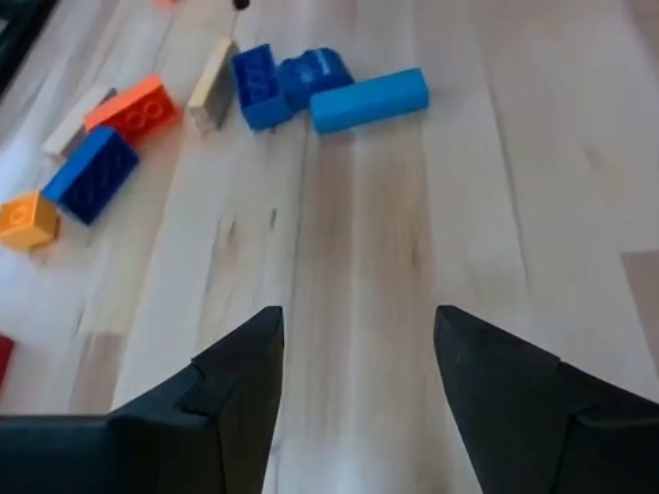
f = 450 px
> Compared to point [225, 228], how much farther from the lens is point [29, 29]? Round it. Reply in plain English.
by 19cm
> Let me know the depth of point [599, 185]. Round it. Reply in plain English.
The depth is 24cm.
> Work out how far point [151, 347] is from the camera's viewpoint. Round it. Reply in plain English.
Close to 25cm.
